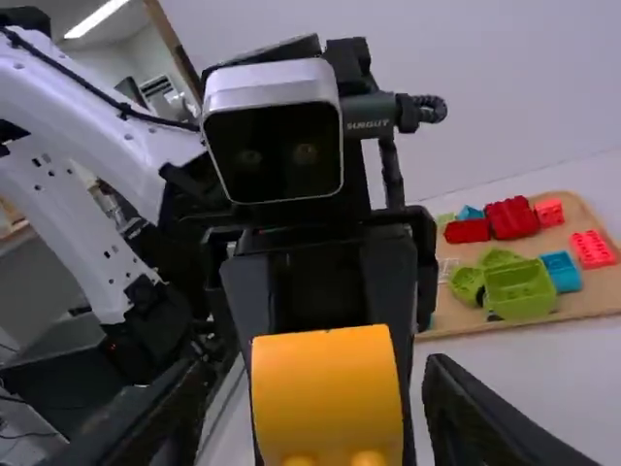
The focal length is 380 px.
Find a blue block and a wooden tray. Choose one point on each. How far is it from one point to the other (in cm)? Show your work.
Blue block: pixel (562, 271), depth ≈ 43.1 cm
Wooden tray: pixel (592, 294), depth ≈ 41.2 cm
Offset in the image plane ≈ 3.2 cm
Depth offset = 43.1 − 41.2 = 1.9 cm
Total distance = √(offset in the image plane² + depth offset²) = √(3.2² + 1.9²) = 3.7 cm
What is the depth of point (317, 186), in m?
0.13
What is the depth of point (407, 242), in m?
0.14
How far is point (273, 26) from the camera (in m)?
0.69
